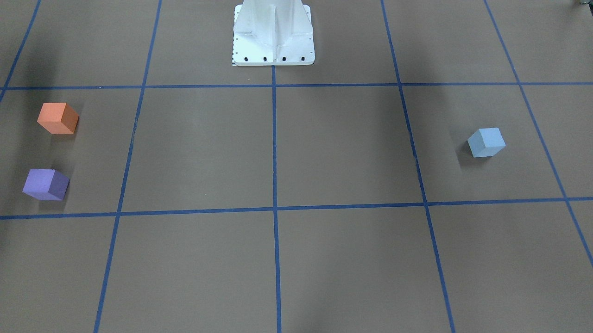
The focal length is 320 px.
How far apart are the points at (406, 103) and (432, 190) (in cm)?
29.1
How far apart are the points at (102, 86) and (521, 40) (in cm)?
140.1
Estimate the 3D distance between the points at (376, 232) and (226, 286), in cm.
39.2
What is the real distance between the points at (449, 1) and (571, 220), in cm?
84.8
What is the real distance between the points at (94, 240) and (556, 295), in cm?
113.4
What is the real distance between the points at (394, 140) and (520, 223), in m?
0.394
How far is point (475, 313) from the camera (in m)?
0.751
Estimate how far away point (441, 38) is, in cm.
111.6
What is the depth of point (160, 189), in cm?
84.1
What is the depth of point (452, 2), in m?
1.191
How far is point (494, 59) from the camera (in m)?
1.085
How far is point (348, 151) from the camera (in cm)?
91.6
